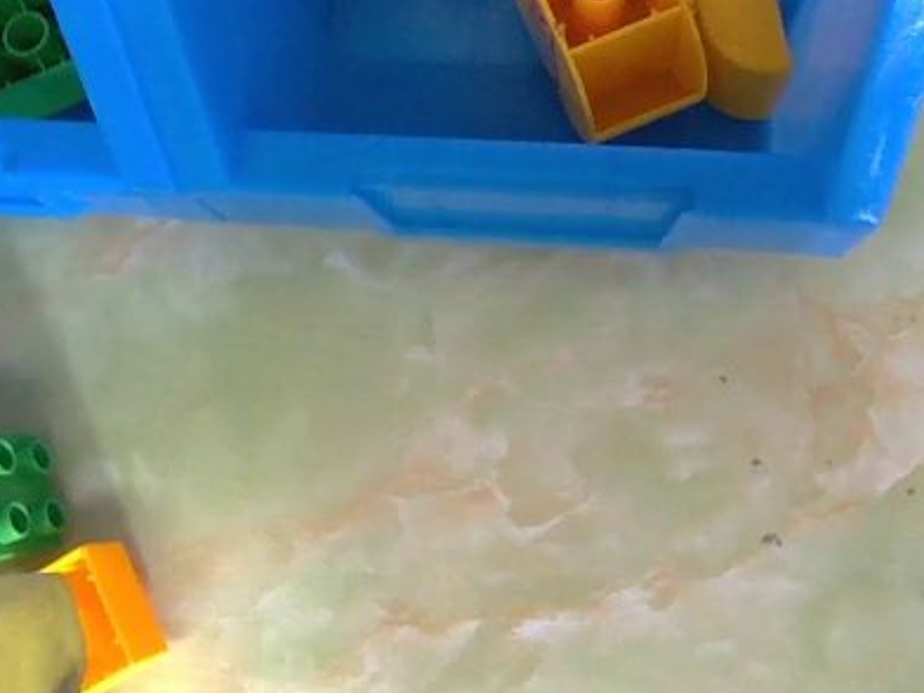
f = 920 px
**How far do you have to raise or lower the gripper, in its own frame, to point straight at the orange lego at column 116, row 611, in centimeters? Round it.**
Down 10 cm.

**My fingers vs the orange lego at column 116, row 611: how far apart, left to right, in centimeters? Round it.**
Left 10 cm.

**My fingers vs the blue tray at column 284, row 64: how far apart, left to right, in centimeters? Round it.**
Left 6 cm.

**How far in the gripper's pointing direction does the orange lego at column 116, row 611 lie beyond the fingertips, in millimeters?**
93 mm.

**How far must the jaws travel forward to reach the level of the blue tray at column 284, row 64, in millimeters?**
156 mm.

